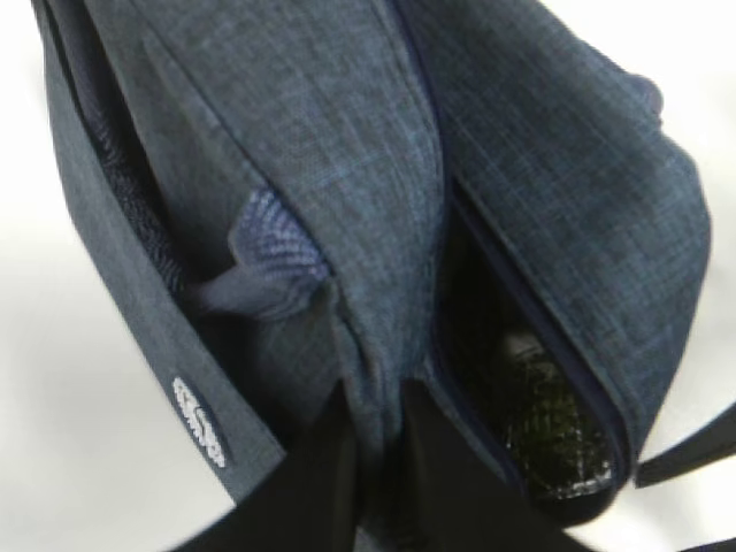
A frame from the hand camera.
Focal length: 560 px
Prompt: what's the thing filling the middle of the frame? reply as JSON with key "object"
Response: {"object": "bag"}

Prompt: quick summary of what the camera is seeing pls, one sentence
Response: A close-up of an open blue-grey fabric bag on a white surface, with something shiny inside and dark, blurry shapes at the bottom and right edges.

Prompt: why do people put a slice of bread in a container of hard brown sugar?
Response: The sugar takes up moisture from the bread and softens again.

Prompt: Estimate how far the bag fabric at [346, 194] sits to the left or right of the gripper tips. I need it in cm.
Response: 0.6 centimetres to the left

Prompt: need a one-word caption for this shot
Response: Bag

